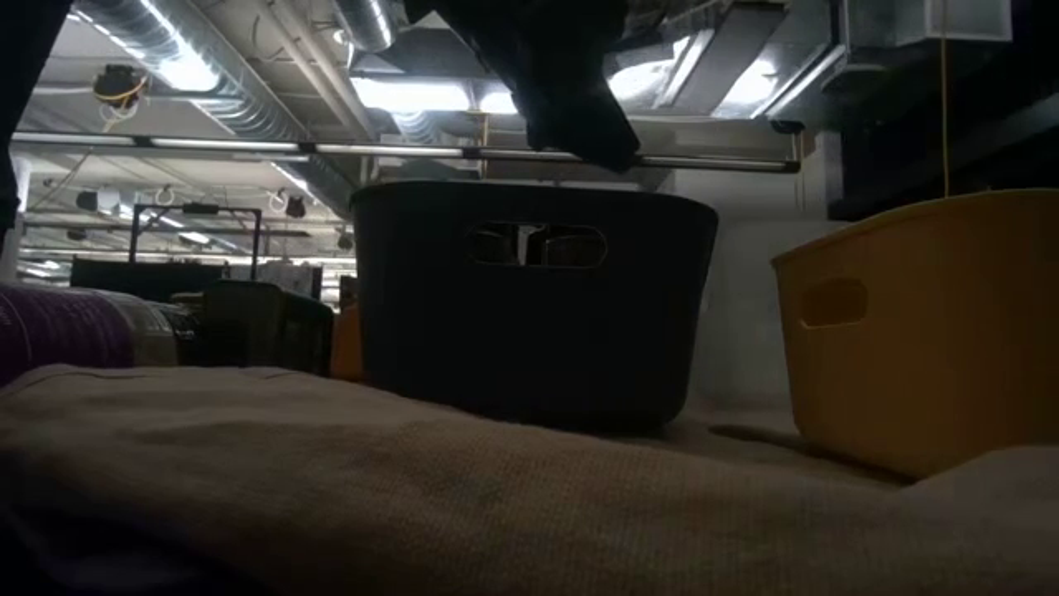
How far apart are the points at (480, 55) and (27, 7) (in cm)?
32.4
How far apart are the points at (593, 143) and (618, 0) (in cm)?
10.2
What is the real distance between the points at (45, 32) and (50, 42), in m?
0.008
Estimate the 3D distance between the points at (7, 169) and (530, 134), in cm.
40.1
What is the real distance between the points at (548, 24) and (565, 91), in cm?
6.0
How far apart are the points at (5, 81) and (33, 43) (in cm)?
3.6
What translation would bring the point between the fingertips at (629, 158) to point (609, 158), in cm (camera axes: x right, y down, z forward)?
-1.2, -0.5, 1.9
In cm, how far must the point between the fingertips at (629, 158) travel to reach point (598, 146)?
3.4
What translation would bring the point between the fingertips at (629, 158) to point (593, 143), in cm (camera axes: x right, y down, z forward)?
-2.5, -1.8, 2.4
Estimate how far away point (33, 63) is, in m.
0.404
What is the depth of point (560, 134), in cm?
44.0
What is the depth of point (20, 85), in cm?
39.9
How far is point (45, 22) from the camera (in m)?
0.402
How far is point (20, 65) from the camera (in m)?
0.394
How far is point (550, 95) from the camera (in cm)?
37.1
